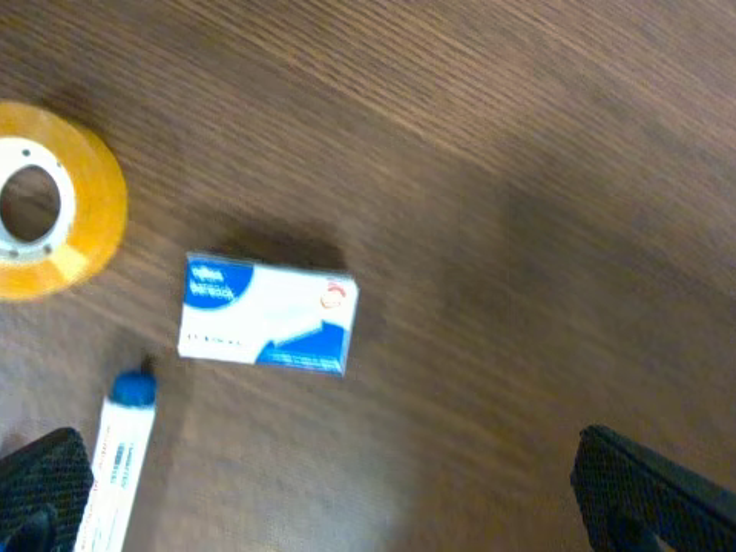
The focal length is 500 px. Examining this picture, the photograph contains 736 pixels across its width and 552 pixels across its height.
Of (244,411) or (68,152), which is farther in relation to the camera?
(244,411)

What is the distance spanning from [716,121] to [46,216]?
0.234m

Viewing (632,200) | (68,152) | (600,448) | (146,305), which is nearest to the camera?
(600,448)

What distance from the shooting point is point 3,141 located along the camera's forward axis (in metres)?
0.133

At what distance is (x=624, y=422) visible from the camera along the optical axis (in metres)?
0.192

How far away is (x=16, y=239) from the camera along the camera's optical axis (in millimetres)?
148

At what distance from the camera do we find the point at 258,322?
0.497 ft

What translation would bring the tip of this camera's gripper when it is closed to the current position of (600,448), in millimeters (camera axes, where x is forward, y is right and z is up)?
(-5, 48, 3)

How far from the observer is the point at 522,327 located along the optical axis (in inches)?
7.18

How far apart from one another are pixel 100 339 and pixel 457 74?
0.491ft

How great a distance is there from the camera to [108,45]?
0.501 feet

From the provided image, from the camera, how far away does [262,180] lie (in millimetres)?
164

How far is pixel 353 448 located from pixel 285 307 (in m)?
0.062

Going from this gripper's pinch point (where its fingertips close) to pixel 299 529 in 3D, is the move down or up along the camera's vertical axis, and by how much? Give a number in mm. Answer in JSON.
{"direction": "down", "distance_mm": 58}

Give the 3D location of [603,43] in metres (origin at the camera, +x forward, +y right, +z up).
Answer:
(0.177, 0.081, 0.081)

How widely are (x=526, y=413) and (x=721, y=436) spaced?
8.0cm

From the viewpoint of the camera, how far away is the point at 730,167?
0.189 m

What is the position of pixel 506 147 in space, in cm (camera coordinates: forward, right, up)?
(17.5, 4.8, 4.4)

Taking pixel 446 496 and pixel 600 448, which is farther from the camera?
pixel 446 496

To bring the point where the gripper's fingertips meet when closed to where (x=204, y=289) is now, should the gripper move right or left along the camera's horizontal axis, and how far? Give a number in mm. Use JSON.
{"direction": "left", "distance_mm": 43}

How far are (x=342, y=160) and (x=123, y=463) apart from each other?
120 mm

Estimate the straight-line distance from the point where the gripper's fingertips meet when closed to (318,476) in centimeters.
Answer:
9.1

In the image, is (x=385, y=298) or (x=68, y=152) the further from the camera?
(x=385, y=298)

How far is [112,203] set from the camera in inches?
5.73

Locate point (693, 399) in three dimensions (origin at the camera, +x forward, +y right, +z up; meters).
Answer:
(0.196, 0.124, -0.047)

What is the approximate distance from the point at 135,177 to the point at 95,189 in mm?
20

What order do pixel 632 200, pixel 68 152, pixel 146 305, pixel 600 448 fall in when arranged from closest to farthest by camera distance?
pixel 600 448
pixel 68 152
pixel 146 305
pixel 632 200
